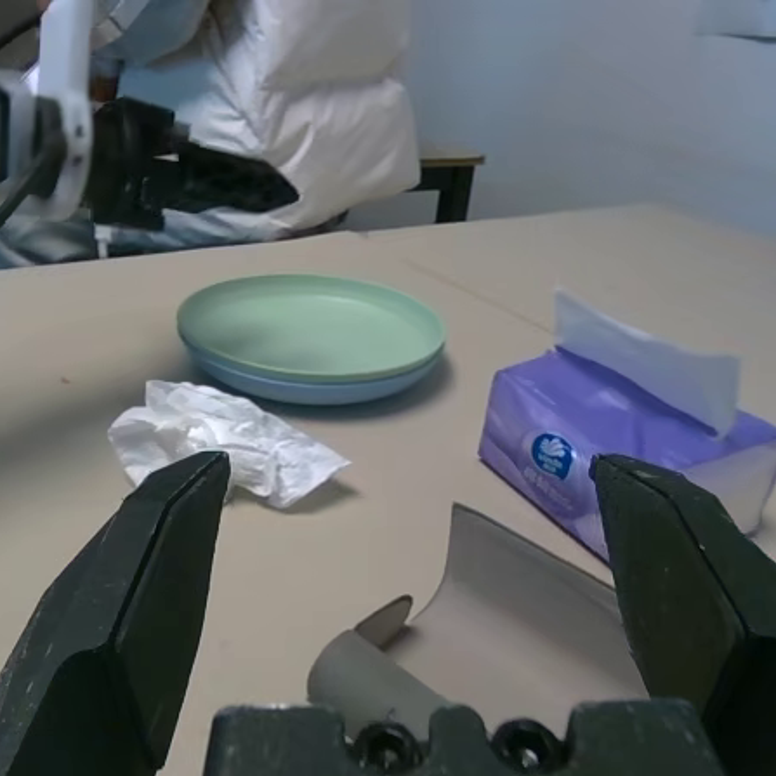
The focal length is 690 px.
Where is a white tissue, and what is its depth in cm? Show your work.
Pixel: (278, 460)
Endpoints: (113, 425), (344, 465)
Span in the image = √((344 − 113)² + (465 − 425)²) = 234 px
Actual span ≈ 11.7 cm
Distance from the camera = focal length × actual span / span in the image = 690 × 11.7 / 234 = 34.5 cm
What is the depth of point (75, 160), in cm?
32.6
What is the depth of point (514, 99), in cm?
171.7
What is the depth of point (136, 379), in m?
0.455
